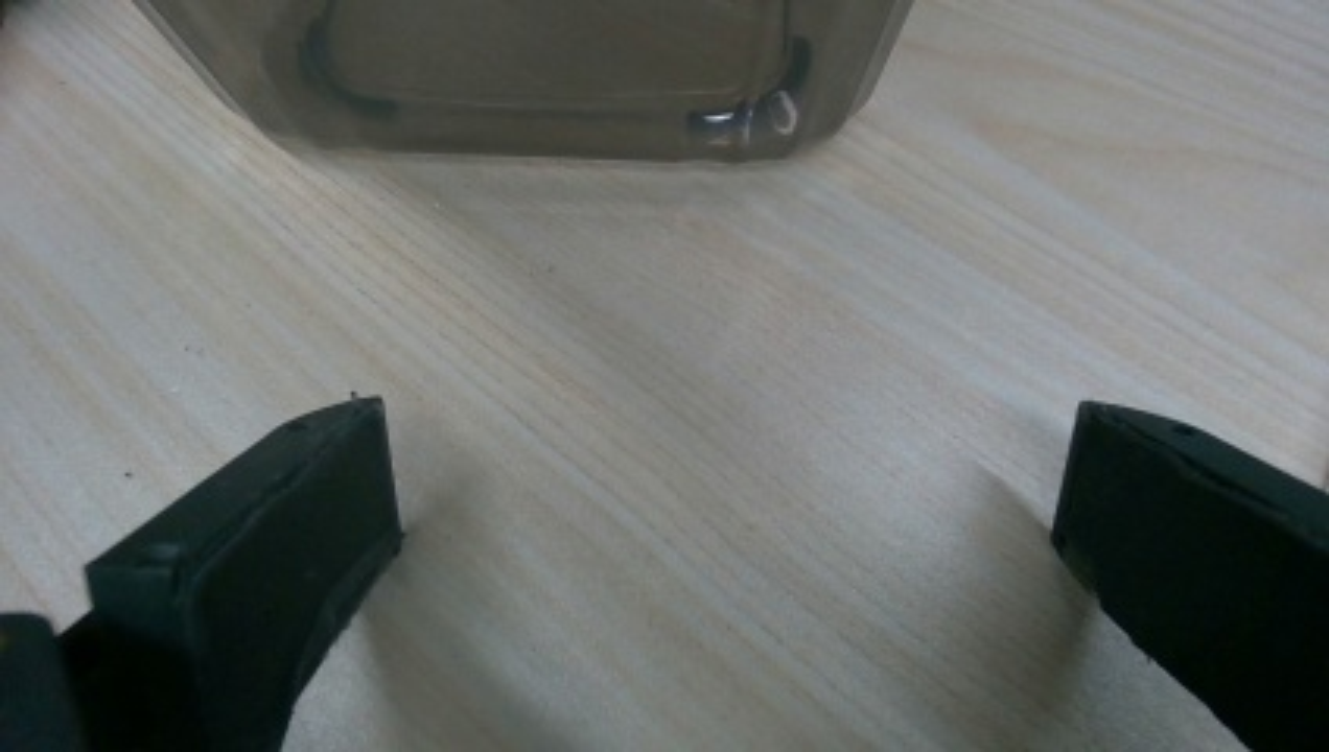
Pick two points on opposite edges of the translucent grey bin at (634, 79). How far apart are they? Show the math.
Actual span: about 13.7 cm
Edge pixels: (211, 79), (876, 79)
Apparent span = 876 - 211 = 665 px
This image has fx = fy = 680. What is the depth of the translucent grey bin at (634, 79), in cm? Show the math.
Depth = focal length * actual span / apparent span = 680 * 13.7 / 665 = 14.0 cm
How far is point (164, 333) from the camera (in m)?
0.114
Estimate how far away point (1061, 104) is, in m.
0.137
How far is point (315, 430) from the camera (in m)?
0.072
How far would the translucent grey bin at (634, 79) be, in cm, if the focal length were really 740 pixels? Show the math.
Depth = focal length * actual span / apparent span = 740 * 13.7 / 665 = 15.2 cm
